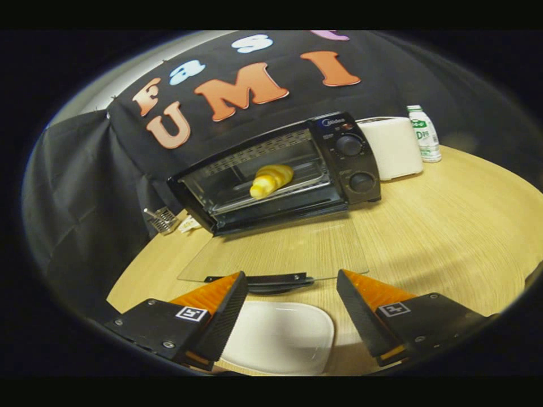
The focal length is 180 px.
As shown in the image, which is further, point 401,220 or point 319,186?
point 319,186

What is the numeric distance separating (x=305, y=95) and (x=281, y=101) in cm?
9.8

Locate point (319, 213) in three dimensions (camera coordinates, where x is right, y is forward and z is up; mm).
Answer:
(84, 309, -21)

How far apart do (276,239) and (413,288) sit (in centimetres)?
26.0

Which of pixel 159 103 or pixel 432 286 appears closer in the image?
pixel 432 286

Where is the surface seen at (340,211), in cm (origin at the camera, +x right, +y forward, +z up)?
(11.5, 29.1, -1.5)

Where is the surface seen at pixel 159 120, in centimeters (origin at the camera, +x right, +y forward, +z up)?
(-59.5, 71.1, 49.0)

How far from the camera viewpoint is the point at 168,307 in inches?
2.74

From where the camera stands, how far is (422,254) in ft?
0.50

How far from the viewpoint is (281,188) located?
0.34 metres

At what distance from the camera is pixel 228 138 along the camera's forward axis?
0.75 m

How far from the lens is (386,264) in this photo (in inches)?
6.88

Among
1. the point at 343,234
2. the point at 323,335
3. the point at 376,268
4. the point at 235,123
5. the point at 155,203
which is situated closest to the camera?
the point at 323,335

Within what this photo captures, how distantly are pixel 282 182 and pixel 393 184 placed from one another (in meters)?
0.23

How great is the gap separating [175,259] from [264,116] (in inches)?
26.30

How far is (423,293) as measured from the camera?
0.11 metres

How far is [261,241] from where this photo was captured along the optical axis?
362 millimetres

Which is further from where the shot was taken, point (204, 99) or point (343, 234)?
point (204, 99)

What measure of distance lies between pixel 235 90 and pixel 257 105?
0.13m

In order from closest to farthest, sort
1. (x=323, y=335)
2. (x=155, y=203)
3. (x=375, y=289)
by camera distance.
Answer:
(x=375, y=289)
(x=323, y=335)
(x=155, y=203)

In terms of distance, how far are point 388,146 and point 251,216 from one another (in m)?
0.33

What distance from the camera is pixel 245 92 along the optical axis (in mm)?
596

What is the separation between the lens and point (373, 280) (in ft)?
0.34
